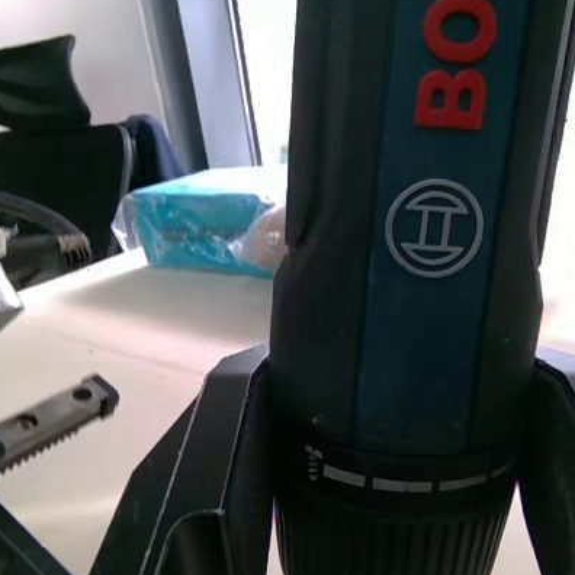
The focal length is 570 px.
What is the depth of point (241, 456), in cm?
6.8
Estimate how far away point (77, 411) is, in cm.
15.7
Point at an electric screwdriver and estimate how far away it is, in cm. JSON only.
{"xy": [427, 116], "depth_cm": 6.4}
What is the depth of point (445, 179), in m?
0.065
